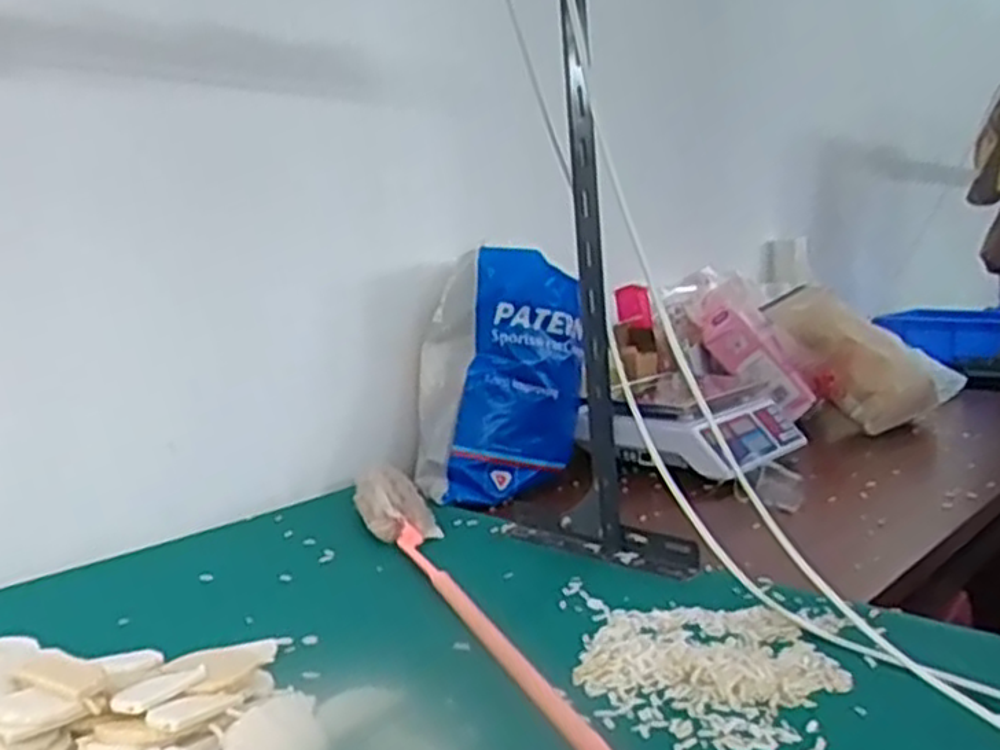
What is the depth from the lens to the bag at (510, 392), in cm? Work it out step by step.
Edges: (505, 247), (495, 506)
Physical size across the line of sight ≈ 35.9 cm
Apparent size = √((505 - 495)² + (506 - 247)²) = 259 px
Focal length ≈ 890 px
Distance from the camera = focal length · physical size / apparent size = 890 · 35.9 / 259 = 123.4 cm
